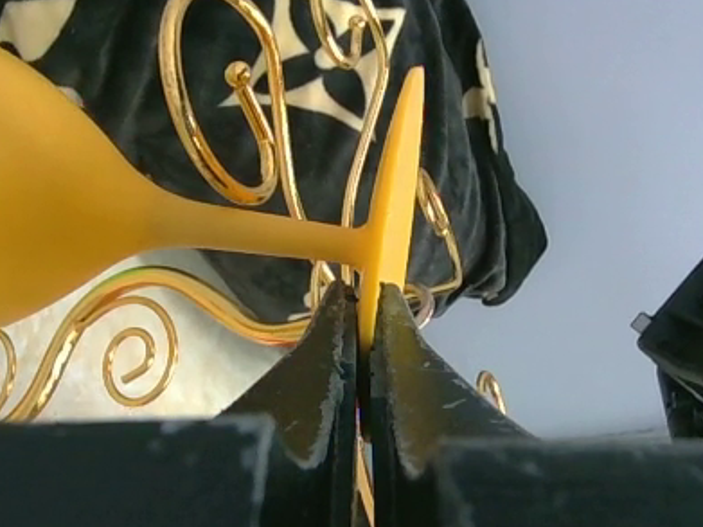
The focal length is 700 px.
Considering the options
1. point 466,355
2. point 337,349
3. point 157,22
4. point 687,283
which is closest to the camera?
point 337,349

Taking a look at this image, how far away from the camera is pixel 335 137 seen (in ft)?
1.797

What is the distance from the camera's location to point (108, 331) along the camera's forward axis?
57.0 centimetres

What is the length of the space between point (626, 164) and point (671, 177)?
48 millimetres

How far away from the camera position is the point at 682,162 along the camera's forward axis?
694 mm

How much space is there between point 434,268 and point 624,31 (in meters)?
0.282

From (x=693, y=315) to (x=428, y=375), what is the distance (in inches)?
11.44

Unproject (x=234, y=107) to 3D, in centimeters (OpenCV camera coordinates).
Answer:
(-8.8, -11.8, 52.4)

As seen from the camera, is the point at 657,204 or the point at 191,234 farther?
the point at 657,204

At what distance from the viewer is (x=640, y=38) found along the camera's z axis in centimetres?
62.8

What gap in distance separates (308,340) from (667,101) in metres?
0.653

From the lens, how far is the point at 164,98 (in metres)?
0.519

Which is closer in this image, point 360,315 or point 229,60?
point 360,315

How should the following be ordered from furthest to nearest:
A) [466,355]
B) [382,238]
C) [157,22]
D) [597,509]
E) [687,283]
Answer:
1. [466,355]
2. [157,22]
3. [687,283]
4. [382,238]
5. [597,509]

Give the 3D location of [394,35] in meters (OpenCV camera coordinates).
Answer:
(0.034, -0.181, 0.544)

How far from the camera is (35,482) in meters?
0.034

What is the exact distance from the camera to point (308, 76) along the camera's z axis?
0.520 m

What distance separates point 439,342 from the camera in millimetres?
918

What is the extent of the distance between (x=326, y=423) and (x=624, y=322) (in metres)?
0.828

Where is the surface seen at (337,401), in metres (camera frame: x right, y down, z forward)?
(-0.002, 0.017, 0.087)

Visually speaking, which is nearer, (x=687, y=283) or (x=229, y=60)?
(x=687, y=283)

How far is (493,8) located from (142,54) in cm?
33.1

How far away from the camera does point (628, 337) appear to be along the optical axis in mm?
847
